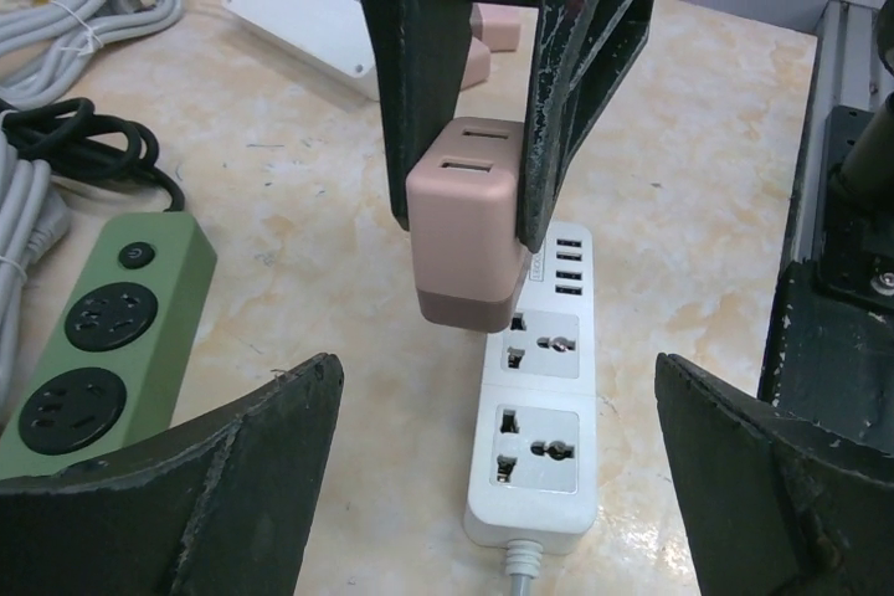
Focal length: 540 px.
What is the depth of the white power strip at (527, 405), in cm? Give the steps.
Real size ≈ 4.7 cm
Edge pixels: (480, 400), (594, 414)
Apparent size = √((594 - 480)² + (414 - 400)²) = 115 px
Distance = focal length · real size / apparent size = 540 · 4.7 / 115 = 22.1 cm
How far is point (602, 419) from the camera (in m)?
0.252
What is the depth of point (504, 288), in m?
0.135
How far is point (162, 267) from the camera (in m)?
0.253
